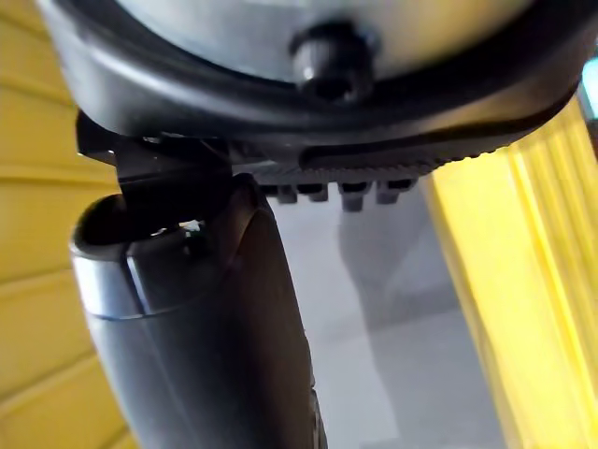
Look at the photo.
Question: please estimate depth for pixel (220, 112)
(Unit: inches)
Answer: About 2.3 inches.

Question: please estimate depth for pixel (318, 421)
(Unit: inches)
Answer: About 3.9 inches.

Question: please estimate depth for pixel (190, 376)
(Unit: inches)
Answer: About 2.4 inches.

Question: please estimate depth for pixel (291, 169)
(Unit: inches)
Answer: About 3.2 inches.

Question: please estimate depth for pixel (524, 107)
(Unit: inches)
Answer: About 2.5 inches.

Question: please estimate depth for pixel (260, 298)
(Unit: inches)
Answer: About 2.7 inches.

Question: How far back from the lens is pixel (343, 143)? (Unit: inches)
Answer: Its depth is about 2.5 inches.

